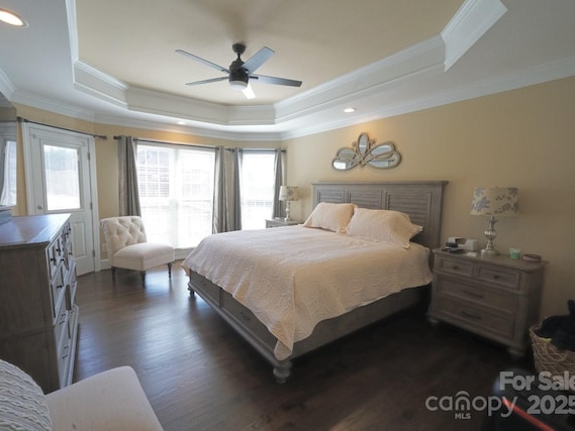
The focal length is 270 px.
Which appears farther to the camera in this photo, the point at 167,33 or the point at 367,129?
the point at 367,129

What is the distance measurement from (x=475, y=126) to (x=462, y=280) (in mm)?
1590

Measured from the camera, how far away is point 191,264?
3.11 m

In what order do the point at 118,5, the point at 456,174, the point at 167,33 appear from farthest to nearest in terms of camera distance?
the point at 456,174, the point at 167,33, the point at 118,5

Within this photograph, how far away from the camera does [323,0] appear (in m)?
2.02

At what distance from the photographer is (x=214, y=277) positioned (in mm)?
2664

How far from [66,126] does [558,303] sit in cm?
597

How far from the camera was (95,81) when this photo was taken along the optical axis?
328 centimetres

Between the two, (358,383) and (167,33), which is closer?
(358,383)

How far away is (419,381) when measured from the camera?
2.01 m

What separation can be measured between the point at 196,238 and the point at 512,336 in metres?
4.76

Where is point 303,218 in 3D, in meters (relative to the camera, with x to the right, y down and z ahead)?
(0.31, 0.06, 5.24)

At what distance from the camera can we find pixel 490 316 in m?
2.39

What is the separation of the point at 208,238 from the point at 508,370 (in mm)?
2927

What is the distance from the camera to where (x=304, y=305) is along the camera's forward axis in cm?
193

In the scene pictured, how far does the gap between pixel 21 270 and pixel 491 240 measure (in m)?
3.46

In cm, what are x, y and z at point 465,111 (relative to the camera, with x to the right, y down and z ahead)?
(190, -111, 293)

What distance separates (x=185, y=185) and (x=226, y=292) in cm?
310

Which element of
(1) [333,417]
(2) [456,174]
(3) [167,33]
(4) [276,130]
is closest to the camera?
(1) [333,417]

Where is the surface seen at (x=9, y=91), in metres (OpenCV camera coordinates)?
(-3.17, -1.42, 2.99)

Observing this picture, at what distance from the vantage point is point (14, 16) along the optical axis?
5.76 feet

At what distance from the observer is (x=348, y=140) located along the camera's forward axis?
424 centimetres

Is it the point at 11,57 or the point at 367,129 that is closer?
the point at 11,57
